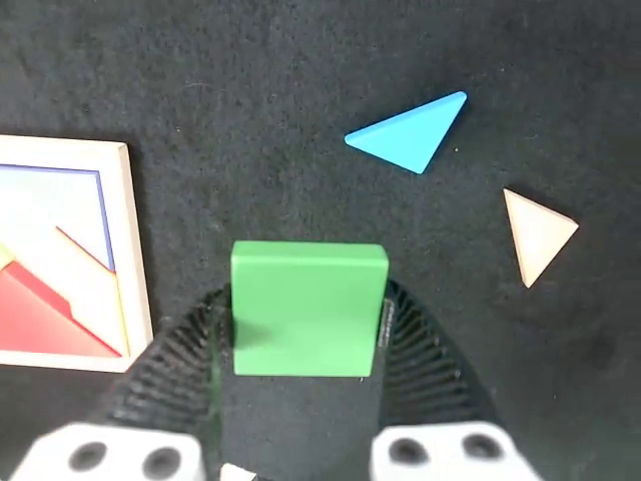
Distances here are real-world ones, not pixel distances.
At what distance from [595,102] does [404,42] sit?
80mm

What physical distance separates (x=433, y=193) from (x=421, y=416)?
0.418ft

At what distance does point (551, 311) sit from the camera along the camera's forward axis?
0.720 feet

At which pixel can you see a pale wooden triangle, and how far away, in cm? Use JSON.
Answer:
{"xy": [537, 236], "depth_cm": 20.0}

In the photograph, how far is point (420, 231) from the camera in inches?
8.05

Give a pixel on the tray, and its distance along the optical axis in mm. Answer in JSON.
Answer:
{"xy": [124, 251], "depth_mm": 207}

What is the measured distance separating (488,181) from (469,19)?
64 millimetres

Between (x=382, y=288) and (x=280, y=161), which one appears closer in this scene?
(x=382, y=288)

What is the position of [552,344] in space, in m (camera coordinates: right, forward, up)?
(0.118, 0.227, -0.054)

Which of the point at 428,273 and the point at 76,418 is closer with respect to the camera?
the point at 428,273

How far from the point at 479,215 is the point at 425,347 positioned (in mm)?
114

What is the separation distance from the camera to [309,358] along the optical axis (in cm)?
12.7

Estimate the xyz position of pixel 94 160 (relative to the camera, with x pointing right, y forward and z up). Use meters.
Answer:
(-0.092, 0.190, 0.031)

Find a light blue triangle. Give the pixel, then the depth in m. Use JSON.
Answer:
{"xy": [409, 134], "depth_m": 0.180}

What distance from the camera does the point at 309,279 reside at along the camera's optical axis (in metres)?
0.116

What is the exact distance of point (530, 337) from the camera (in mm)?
225

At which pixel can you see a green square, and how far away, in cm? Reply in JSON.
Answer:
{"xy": [307, 310], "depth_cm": 12.0}

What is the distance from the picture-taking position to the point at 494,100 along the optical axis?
181 millimetres

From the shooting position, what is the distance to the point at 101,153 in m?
0.188

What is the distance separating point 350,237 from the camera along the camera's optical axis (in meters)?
0.208

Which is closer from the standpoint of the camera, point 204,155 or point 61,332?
point 204,155
